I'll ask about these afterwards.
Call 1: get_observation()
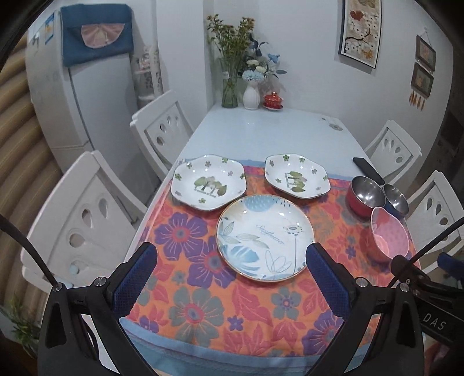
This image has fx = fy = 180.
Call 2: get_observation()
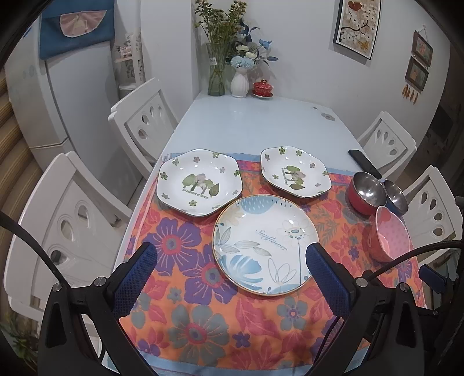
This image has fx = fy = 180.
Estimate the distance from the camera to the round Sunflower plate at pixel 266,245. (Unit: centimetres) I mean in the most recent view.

Looks like 31.4 cm.

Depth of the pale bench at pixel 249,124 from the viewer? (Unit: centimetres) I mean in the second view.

62.3 cm from the camera.

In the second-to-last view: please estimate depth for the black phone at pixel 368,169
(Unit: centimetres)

53.0 cm.

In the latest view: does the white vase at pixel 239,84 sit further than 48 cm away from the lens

Yes

